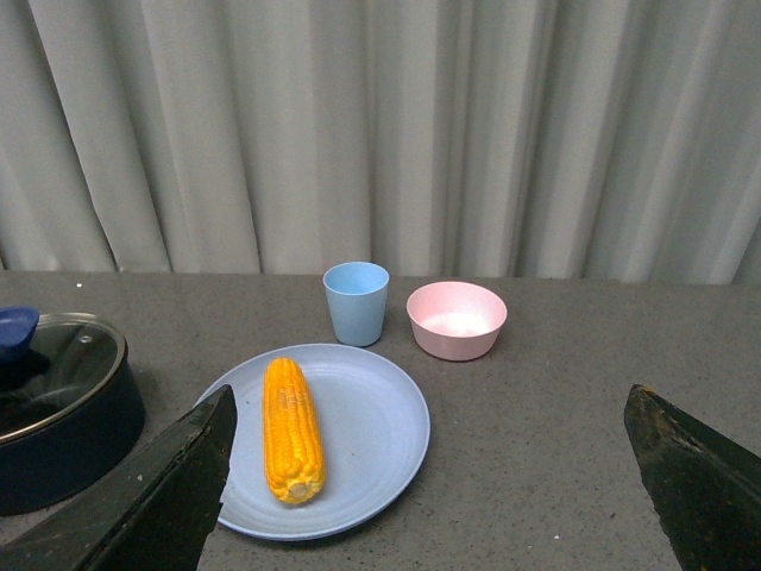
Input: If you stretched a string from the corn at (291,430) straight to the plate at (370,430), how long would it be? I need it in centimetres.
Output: 8.9 cm
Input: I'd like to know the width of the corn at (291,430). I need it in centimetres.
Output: 4.7 cm
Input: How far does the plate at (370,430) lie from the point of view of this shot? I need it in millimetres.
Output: 454 mm
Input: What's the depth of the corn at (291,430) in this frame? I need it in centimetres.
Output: 39.5 cm
